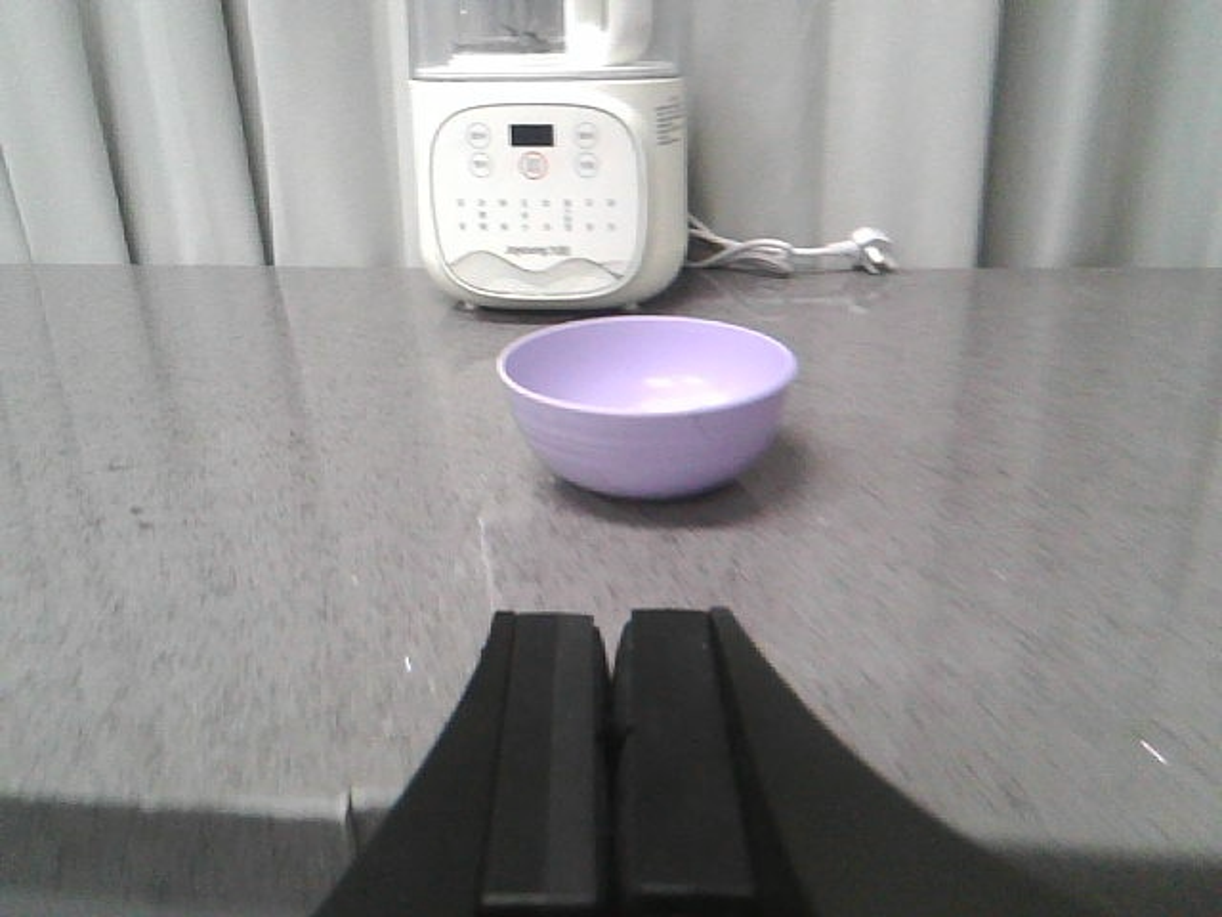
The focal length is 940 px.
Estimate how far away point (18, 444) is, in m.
0.504
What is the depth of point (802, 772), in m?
0.081
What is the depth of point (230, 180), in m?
0.861
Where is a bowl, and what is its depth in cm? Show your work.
Position in the image: (613, 438)
Edges: (512, 406), (781, 406)
Span in the image = 781 − 512 = 269 px
Physical span ≈ 11.4 cm
Depth = focal length × physical span / span in the image = 940 × 11.4 / 269 = 39.8 cm
